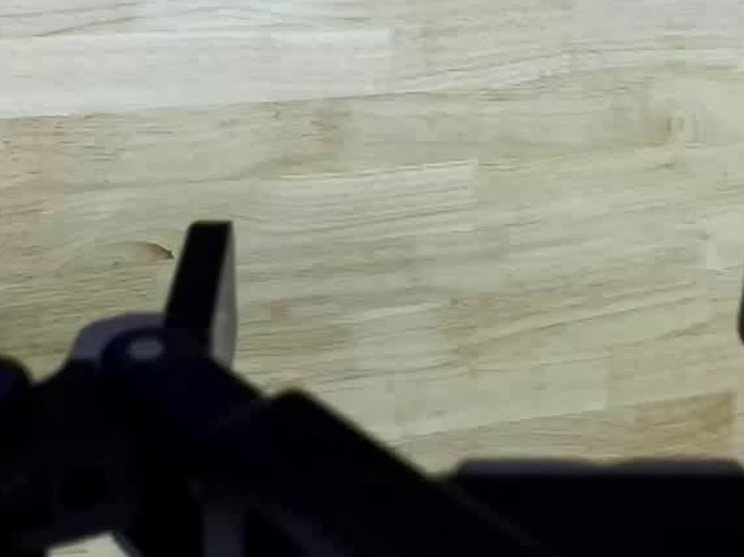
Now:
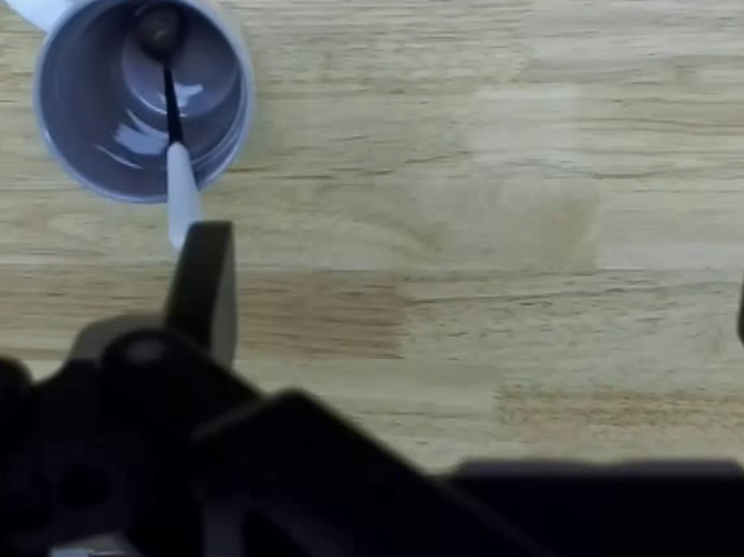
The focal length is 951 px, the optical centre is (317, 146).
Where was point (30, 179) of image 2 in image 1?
out of view
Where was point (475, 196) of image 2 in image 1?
hidden
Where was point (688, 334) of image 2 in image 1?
hidden
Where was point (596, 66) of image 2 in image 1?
hidden
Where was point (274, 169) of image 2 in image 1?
out of view
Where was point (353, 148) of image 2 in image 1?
hidden
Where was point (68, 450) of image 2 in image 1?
on the gripper
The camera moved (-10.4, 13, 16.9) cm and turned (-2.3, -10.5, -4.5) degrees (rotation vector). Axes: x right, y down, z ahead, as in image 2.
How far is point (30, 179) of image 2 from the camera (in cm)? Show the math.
Match in image 1: out of view, so can't triangulate
Depth by eye ≈ 49.7 cm
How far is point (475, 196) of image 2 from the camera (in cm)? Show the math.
Match in image 1: hidden, so can't triangulate
Depth by eye ≈ 50.5 cm
